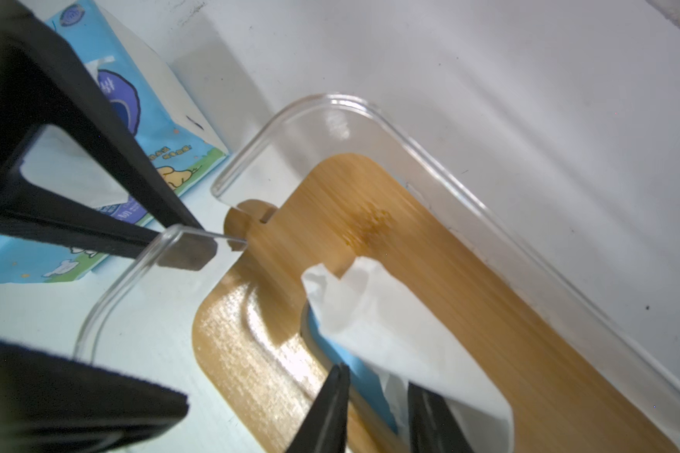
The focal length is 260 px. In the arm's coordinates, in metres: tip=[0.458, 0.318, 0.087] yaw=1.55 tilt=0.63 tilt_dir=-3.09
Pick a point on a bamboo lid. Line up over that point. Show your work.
Bamboo lid: at (482, 321)
Spot straight below the gripper: (374, 378)
Gap right in the image ≈ 0.040 m
Gap up in the image ≈ 0.019 m
Image right, in the arm's axes = (cos(yaw), sin(yaw)) = (cos(1.55), sin(1.55)) = (0.021, 1.000)
Image up, in the arm's axes = (-sin(yaw), cos(yaw)) = (-1.000, 0.021)
Move = gap right * image right + gap up * image up = 0.040 * (0.021, 1.000) + 0.019 * (-1.000, 0.021) = (-0.018, 0.040) m
Target = tip + move = (0.458, 0.318) + (-0.018, 0.040) = (0.440, 0.358) m
Length of the move = sqrt((-0.018)^2 + 0.040^2) = 0.044 m
Lined up to begin with (within 0.02 m)? 0.044 >= 0.02, so no
